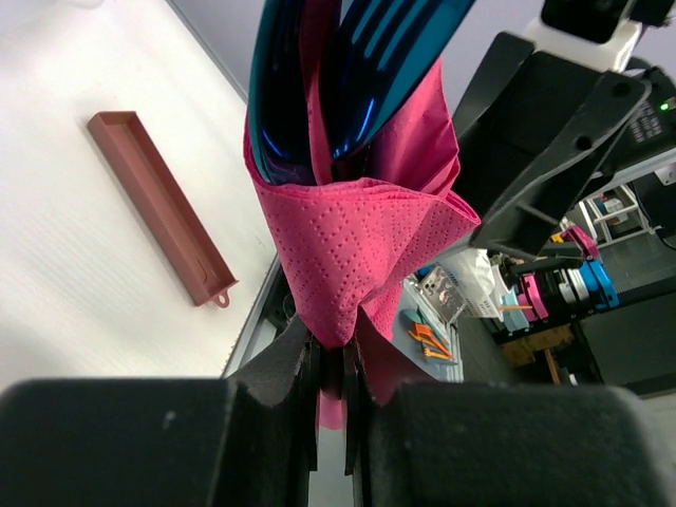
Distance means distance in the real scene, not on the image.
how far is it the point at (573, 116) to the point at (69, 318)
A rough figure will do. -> Roughly 348 mm.
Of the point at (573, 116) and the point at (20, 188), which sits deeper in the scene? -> The point at (20, 188) lies farther out.
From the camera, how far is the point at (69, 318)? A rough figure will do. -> Estimated at 303 mm.
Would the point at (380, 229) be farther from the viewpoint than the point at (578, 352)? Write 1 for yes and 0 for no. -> 0
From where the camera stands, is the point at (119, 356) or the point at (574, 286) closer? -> It's the point at (119, 356).
